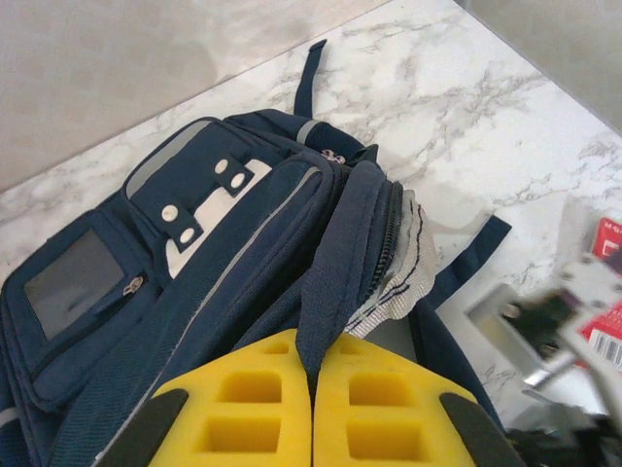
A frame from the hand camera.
Prompt: Say the depth of point (330, 51).
Response: 526 millimetres.

Prompt: Looking at this photo, what's the depth of point (572, 188)?
Response: 421 millimetres.

Prompt: distance camera point (411, 113)
Response: 475 millimetres.

Prompt: Looking at this photo, what's the depth of point (303, 70)?
Response: 508 millimetres.

Prompt: how far away is point (448, 271) from the camera in this shot
Response: 385 millimetres.

